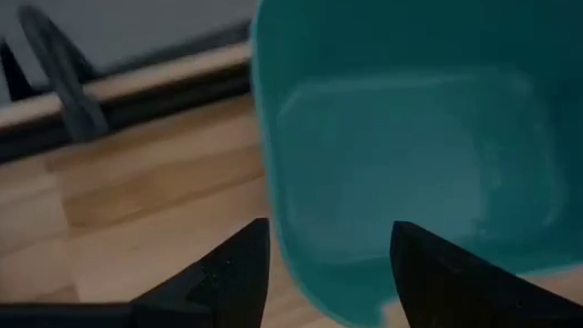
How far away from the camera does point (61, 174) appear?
0.827ft

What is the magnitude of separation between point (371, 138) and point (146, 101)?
16.8 cm

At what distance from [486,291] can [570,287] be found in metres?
0.299

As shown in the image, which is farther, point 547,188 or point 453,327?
point 547,188

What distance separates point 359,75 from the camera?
0.287 m

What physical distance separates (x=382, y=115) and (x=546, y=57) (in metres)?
0.140

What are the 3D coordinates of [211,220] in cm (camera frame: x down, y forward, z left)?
(4.0, 25.8, 5.7)

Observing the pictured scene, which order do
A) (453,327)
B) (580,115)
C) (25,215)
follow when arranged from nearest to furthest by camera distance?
(453,327) → (25,215) → (580,115)

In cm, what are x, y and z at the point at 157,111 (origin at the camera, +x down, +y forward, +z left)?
(-3.7, 26.1, 9.5)

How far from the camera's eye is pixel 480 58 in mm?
297

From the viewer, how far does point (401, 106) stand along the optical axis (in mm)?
293

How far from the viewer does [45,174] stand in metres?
0.251

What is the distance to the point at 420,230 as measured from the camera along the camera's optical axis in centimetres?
9.5

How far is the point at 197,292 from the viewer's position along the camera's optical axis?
63 mm

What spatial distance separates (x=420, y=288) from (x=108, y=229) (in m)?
0.228

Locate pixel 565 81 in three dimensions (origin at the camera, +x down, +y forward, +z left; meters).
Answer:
(-0.067, 0.288, -0.224)

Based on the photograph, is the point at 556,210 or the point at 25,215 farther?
the point at 556,210

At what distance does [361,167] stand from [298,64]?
0.296 ft

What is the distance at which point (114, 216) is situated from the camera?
0.251 metres

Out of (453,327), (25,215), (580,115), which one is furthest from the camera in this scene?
(580,115)

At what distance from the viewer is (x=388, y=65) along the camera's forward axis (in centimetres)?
28.4

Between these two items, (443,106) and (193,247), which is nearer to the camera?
(193,247)
